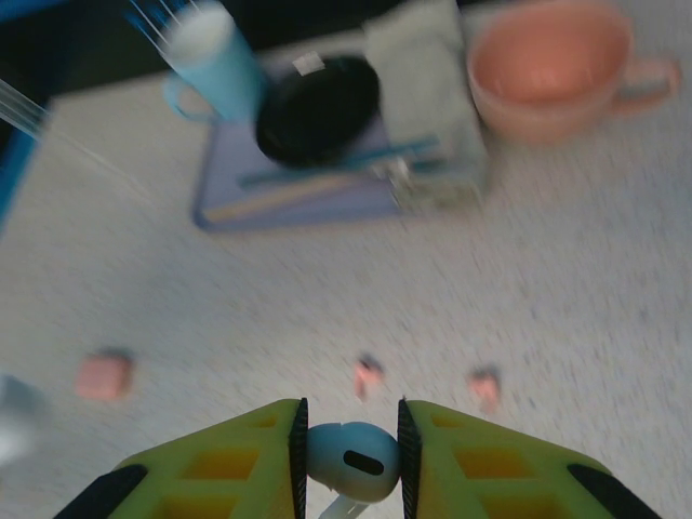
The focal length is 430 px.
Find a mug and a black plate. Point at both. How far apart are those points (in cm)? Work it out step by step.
Mug: pixel (202, 45), depth ≈ 46.7 cm
Black plate: pixel (314, 114), depth ≈ 46.6 cm
Gap in the image plane ≈ 14.6 cm
Depth gap = 46.7 - 46.6 = 0.1 cm
Straight-line distance = √(gap in the image plane² + depth gap²) = √(14.6² + 0.1²) = 14.6 cm
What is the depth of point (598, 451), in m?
0.285
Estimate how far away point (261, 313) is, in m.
0.414
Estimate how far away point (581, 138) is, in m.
0.370
